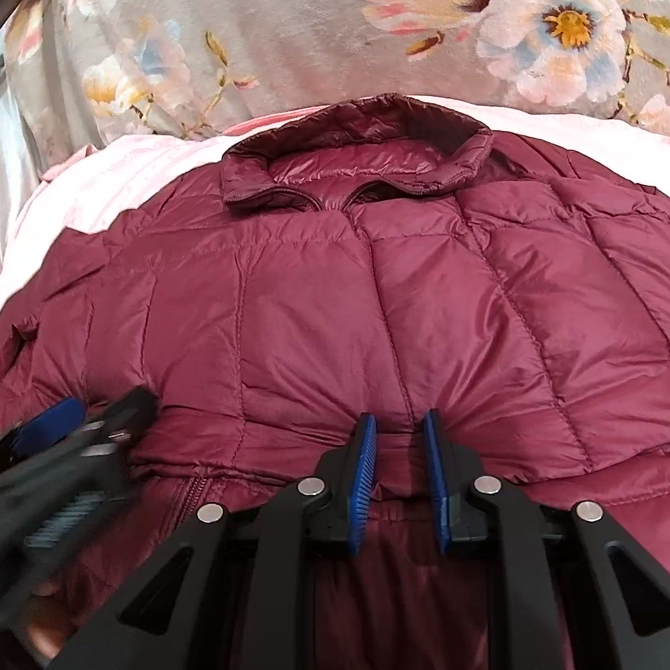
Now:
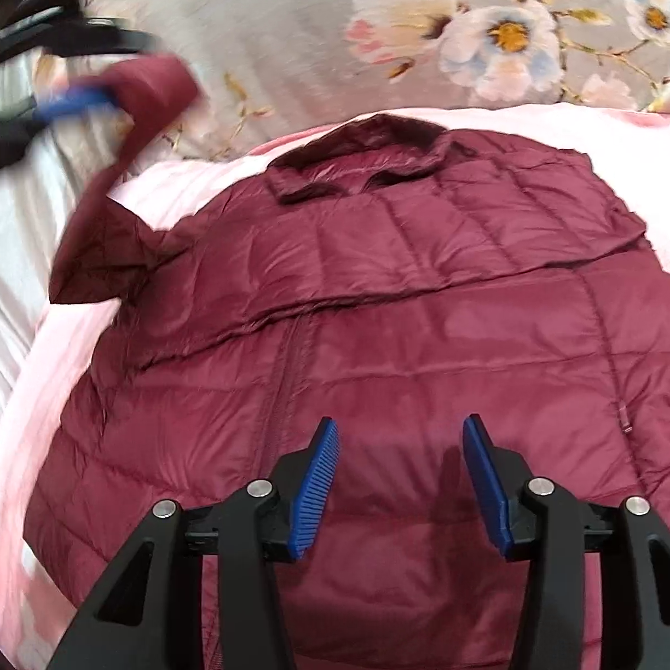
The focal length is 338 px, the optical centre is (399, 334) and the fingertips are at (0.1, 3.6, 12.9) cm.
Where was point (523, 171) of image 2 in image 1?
[602, 217]
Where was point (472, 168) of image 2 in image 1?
[521, 195]
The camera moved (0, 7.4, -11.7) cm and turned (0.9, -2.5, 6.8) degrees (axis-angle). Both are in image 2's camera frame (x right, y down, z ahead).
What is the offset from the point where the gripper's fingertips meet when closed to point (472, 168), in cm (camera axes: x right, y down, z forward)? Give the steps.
Same point in image 1: (521, 195)
Lens distortion: large, but it has little effect on this depth
Without the rotation = (521, 195) rotated by (-0.9, 2.5, -6.8) degrees = (520, 185)
Disparity in x = 520 - 472 = 48 px
Pixels from centre = 520 - 399 = 121 px
Depth = (focal length × move right - pixels from centre × move ahead) / disparity = (338 × 0 - 121 × (-11.7)) / 48 = (0 - (-1415.7)) / 48 = 1415.7 / 48 = 29.5 cm
Right of the camera ≈ 7.2 cm
Down from the camera ≈ -16.2 cm
From the fingertips = (right, down, depth) - fingertips = (7.2, -16.2, 29.5) - (0.1, 3.6, 12.9) = (7.1, -19.8, 16.6) cm
Between the fingers? no
